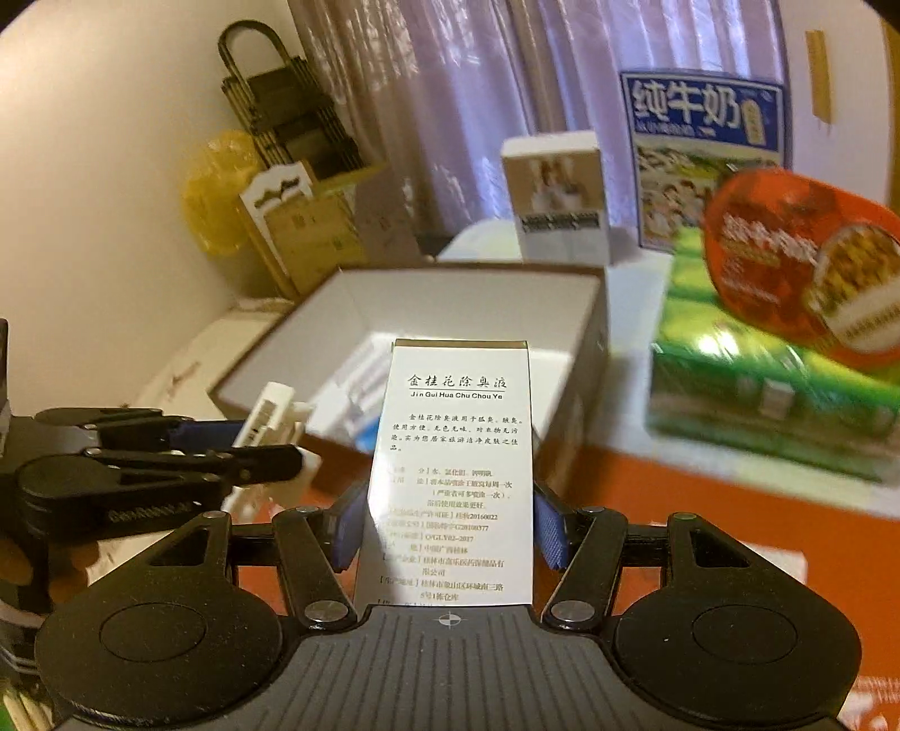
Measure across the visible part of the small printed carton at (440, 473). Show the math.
Actual span ≈ 5.3 cm
Opposite edges: (371, 472), (533, 475)
Apparent span = √((533 − 371)² + (475 − 472)²) = 162 px
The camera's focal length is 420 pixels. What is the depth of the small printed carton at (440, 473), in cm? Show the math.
Depth = focal length × actual span / apparent span = 420 × 5.3 / 162 = 13.7 cm
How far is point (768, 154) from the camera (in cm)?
34.8
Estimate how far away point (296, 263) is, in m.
1.348
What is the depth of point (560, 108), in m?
1.160
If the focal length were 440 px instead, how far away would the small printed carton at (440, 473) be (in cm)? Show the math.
Depth = focal length × actual span / apparent span = 440 × 5.3 / 162 = 14.4 cm
